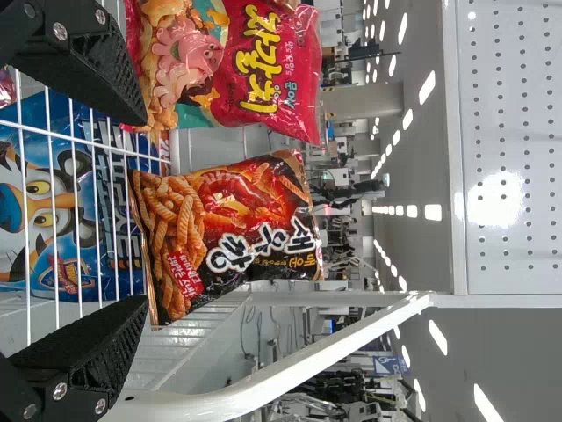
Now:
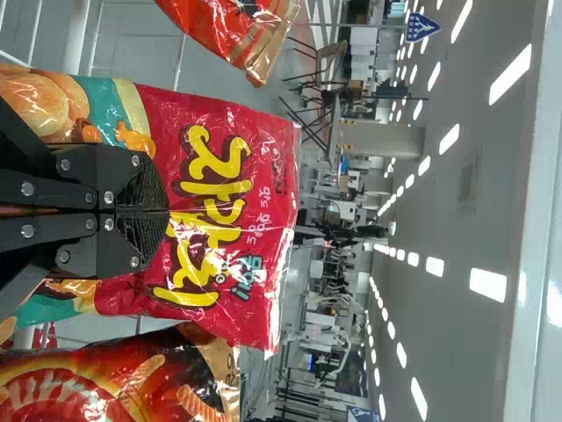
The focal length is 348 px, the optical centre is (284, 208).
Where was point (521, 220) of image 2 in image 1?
[442, 56]
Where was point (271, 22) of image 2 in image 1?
out of view
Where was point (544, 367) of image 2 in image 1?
[464, 127]
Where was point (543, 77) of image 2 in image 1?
out of view
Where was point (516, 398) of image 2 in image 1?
[453, 146]
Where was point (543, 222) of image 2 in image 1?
[453, 54]
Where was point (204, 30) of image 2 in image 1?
out of view
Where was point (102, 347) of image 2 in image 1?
[235, 163]
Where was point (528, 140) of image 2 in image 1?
[440, 14]
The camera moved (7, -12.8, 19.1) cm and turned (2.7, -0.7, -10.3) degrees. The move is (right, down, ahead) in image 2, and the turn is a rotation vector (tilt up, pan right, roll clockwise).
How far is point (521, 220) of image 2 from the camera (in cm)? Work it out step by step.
Same point in image 1: (442, 56)
Lens distortion: small
Corrected for the turn = (442, 56) rotated by (-2.7, 0.7, 10.3) degrees = (467, 105)
Shift in y = 105 − 220 = -115 px
Pixels from centre = 105 − 208 = -103 px
Depth = (focal length × move down − pixels from centre × move ahead) / shift = (348 × (-12.8) − (-103) × 19.1) / (-115) = (-4454.4 − (-1967.3)) / (-115) = -2487.1 / (-115) = 21.6 cm
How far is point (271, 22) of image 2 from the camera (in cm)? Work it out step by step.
Same point in image 1: out of view, so can't triangulate
Estimated depth ≈ 21.6 cm
